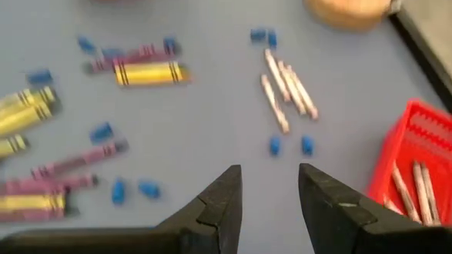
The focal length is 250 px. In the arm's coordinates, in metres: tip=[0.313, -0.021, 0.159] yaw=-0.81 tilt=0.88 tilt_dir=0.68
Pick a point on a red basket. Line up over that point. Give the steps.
Red basket: pixel (431, 168)
Going straight down, the gripper lands at: (243, 234)
Error right in the picture ≈ 0.232 m
Error up in the picture ≈ 0.078 m
Picture right, in the arm's axes = (cos(yaw), sin(yaw)) = (cos(-0.81), sin(-0.81)) = (0.689, -0.724)
Picture up, in the arm's axes = (-sin(yaw), cos(yaw)) = (0.724, 0.689)
Move = error right * picture right + error up * picture up = 0.232 * (0.689, -0.724) + 0.078 * (0.724, 0.689) = (0.216, -0.114) m
Target = tip + move = (0.313, -0.021) + (0.216, -0.114) = (0.529, -0.135) m
Distance to move = sqrt(0.216^2 + (-0.114)^2) = 0.244 m
Lined up already (within 0.02 m)? 0.244 >= 0.02, so no
